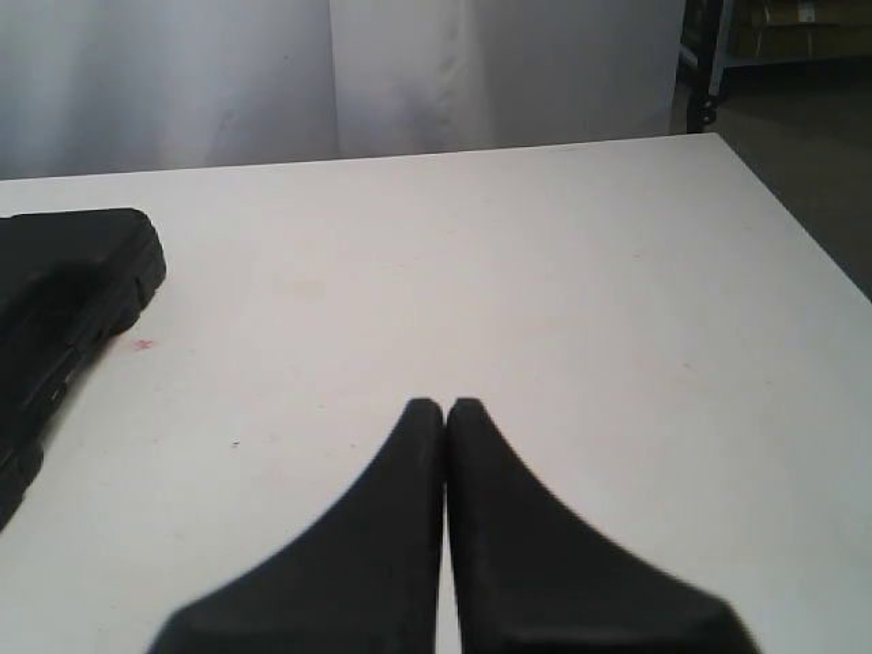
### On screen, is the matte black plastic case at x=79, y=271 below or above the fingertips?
Above

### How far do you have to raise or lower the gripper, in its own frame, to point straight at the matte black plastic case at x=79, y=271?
Down 6.1 centimeters

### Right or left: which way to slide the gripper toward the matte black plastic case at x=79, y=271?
Left

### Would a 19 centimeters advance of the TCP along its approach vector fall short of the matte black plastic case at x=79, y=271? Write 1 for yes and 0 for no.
1

